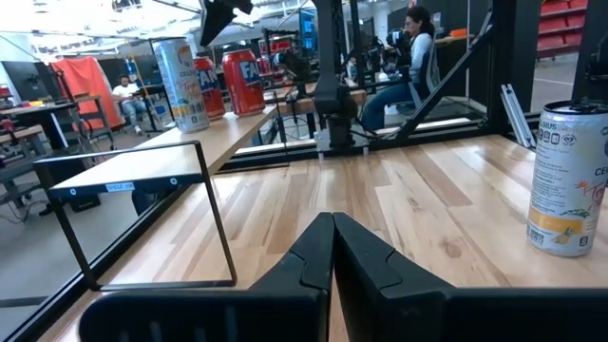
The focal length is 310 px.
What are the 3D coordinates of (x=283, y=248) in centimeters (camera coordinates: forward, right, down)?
(42.9, -3.1, 10.4)

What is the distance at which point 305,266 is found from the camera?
6.6cm

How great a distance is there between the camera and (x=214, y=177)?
75.6 cm

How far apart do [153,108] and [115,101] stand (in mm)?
448

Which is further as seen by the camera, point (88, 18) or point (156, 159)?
point (88, 18)

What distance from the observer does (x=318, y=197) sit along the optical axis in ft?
1.838

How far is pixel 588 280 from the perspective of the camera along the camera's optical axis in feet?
0.963

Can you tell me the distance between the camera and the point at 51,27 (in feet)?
12.437

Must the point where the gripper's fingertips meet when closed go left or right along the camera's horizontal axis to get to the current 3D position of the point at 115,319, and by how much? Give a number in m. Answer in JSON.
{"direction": "left", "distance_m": 0.032}

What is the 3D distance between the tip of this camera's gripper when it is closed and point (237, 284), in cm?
30.2

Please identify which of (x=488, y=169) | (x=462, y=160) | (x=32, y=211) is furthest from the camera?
(x=32, y=211)

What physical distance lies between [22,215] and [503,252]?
171.15 inches

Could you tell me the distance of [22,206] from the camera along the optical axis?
3.330 metres

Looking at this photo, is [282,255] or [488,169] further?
[488,169]

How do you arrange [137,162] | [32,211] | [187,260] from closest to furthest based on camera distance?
[137,162] < [187,260] < [32,211]

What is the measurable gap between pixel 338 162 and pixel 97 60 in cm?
427.6

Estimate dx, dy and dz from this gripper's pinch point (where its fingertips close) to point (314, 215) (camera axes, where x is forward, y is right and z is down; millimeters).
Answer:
(392, 4, 48)

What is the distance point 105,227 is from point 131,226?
8.512 feet

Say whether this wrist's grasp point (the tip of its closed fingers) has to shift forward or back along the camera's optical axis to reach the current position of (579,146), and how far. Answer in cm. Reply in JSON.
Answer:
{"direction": "forward", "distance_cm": 16.8}

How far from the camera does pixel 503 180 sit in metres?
0.504

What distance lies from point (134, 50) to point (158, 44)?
4.294 metres

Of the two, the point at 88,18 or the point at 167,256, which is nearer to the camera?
the point at 167,256

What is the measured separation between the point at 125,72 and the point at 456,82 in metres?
4.471

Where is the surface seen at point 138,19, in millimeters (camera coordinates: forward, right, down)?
(3878, -2137, -1965)

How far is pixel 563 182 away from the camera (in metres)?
0.296

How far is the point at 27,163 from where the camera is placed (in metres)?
3.104

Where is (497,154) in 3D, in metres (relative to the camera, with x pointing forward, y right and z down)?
(0.608, 0.381, -0.038)
